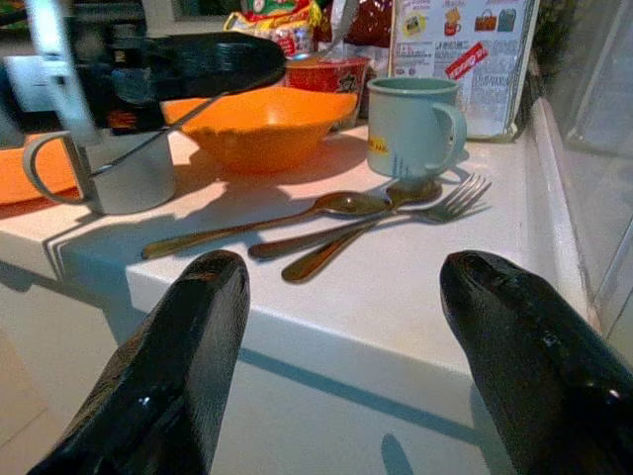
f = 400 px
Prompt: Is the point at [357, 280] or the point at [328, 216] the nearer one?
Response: the point at [357, 280]

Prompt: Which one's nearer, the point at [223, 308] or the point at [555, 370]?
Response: the point at [555, 370]

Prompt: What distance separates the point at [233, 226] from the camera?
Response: 29.5 cm

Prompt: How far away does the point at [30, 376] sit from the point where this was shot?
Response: 48.9 cm

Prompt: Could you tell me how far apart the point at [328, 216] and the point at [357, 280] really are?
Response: 8.1 cm

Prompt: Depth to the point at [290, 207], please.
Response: 31.9 cm

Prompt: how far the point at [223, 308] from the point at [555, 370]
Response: 5.9 cm

